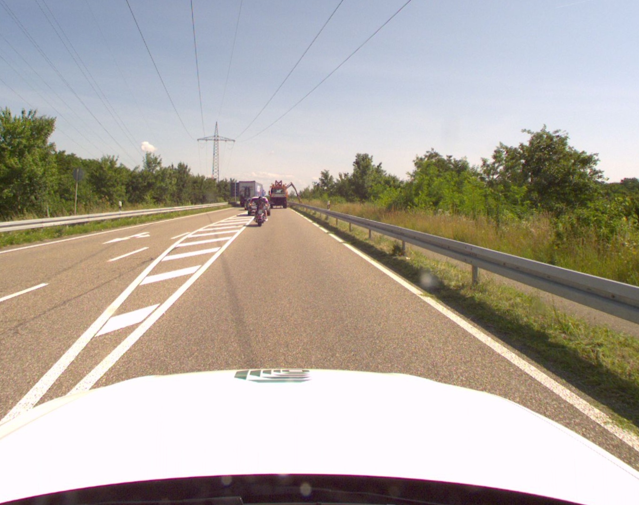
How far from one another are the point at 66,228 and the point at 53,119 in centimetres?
830

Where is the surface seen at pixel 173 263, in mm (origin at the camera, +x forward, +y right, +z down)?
(10549, -3485, 239)

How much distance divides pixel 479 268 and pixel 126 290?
18.5 ft

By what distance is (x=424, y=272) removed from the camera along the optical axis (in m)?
8.86

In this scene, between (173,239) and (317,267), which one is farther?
(173,239)

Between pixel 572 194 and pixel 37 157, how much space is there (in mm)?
28769

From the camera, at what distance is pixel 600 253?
10.7 metres

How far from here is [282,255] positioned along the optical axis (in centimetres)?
1194

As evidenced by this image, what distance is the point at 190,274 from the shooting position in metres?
8.92

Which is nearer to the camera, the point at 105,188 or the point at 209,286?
the point at 209,286

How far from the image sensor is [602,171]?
25808 millimetres

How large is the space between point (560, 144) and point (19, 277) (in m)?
25.9

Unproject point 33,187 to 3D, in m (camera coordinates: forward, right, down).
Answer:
(21.21, -14.34, -3.11)

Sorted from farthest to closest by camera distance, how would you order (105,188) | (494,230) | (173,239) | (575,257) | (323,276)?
(105,188), (173,239), (494,230), (575,257), (323,276)

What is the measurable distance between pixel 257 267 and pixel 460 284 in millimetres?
4141

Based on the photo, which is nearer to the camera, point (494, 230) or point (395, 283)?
point (395, 283)

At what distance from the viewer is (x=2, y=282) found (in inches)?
314

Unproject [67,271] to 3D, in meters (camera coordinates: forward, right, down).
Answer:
(9.22, -5.34, 0.40)

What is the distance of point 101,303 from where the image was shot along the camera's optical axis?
254 inches

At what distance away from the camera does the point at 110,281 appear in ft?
26.5

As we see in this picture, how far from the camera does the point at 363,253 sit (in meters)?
12.3

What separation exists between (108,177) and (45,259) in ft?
103

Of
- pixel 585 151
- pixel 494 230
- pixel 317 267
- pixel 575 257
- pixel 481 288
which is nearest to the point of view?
pixel 481 288
